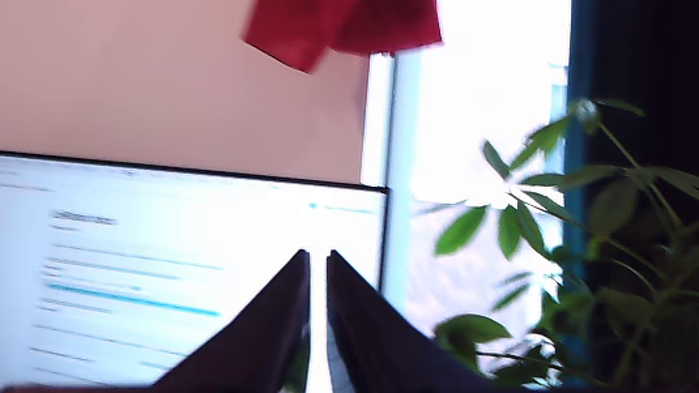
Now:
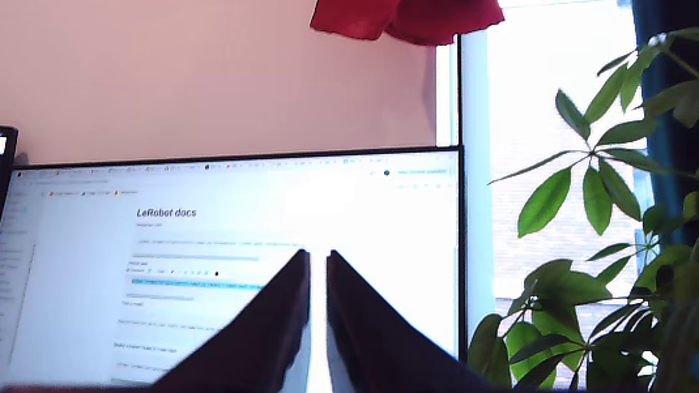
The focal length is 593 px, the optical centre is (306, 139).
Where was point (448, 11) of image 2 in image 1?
[389, 24]
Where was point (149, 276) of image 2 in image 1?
[65, 282]
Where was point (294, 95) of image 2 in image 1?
[224, 85]
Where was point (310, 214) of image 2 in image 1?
[233, 239]
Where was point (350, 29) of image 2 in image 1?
[284, 52]
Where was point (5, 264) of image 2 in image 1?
out of view
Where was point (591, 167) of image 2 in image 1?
[509, 205]
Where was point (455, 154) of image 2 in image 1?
[381, 196]
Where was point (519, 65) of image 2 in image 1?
[453, 79]
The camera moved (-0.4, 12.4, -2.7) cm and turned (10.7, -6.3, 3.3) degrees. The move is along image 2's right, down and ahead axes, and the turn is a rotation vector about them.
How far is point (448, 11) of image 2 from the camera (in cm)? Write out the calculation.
In image 1: (389, 24)
Lens distortion: small
Without the rotation = (389, 24) rotated by (-10.7, 6.3, -3.3) degrees = (451, 129)
Shift in y = 129 - 11 = 118 px
Pixels from centre = 129 - 139 = -10 px
Depth = (focal length * move down - pixels from centre * move ahead) / shift = (593 * 12.4 - (-10) * (-2.7)) / 118 = (7353.2 - 27) / 118 = 7326.2 / 118 = 62.1 cm
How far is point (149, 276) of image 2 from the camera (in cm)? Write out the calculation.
In image 1: (65, 282)
Lens distortion: small
Without the rotation = (65, 282) rotated by (-10.7, 6.3, -3.3) degrees = (137, 411)
Shift in y = 411 - 276 = 135 px
Pixels from centre = 411 - 139 = 272 px
Depth = (focal length * move down - pixels from centre * move ahead) / shift = (593 * 12.4 - 272 * (-2.7)) / 135 = (7353.2 - (-734.4)) / 135 = 8087.6 / 135 = 59.9 cm
